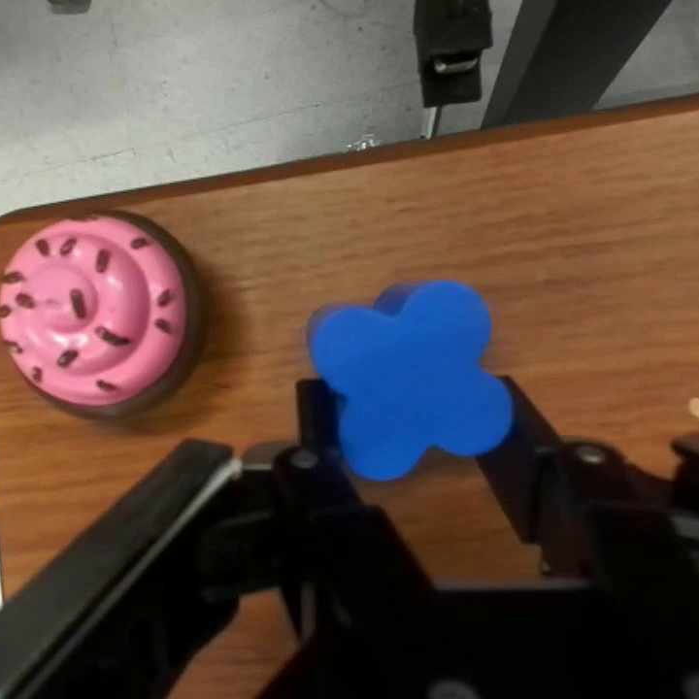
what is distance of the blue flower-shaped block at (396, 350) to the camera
about 0.16 m

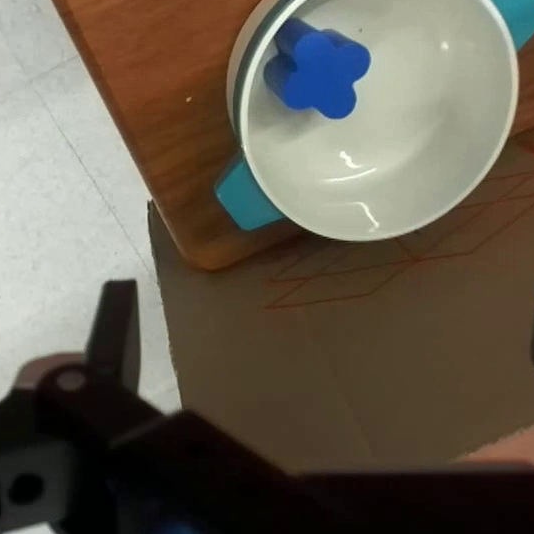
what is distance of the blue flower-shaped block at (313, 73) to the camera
about 0.34 m

